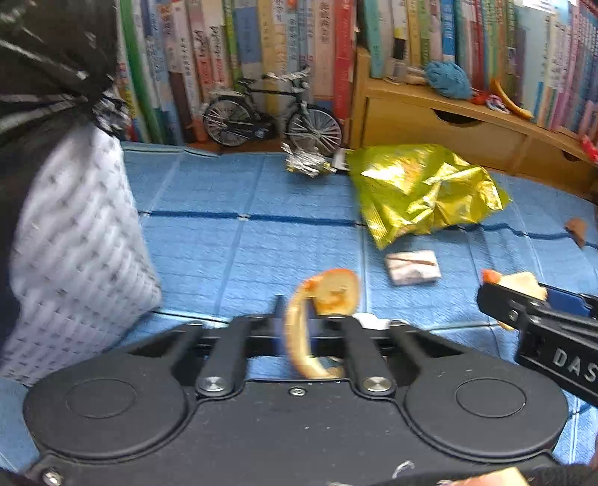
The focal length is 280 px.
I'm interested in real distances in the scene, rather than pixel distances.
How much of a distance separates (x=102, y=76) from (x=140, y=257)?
5.00 inches

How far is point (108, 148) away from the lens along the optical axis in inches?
4.71

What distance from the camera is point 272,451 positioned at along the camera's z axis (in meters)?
0.040

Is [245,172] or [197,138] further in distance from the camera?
[197,138]

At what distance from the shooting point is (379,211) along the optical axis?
0.235 meters

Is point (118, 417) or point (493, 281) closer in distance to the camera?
point (118, 417)

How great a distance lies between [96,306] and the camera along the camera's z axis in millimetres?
128

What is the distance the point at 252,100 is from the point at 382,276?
0.249 m

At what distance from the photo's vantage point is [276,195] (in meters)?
0.286

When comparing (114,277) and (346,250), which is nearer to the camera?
(114,277)

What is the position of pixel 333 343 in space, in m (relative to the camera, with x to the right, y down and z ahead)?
(0.013, 0.039, 0.095)

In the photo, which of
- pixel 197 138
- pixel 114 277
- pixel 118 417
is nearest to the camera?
pixel 118 417

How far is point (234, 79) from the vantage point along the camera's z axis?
0.302 meters

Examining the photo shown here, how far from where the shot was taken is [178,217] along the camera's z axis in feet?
0.873

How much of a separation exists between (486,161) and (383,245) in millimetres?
237

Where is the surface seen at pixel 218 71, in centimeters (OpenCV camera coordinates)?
(-9.8, -20.5, 29.4)

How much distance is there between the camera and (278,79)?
274mm

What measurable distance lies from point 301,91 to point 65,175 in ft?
0.891

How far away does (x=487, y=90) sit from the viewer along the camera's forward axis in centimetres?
28.6

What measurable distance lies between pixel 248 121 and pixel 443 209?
0.242m

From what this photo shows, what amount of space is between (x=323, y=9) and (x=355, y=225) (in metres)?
0.239

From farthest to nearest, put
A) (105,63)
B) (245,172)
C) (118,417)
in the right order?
(245,172)
(105,63)
(118,417)

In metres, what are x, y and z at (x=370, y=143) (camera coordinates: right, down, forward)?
(0.090, -0.114, 0.326)
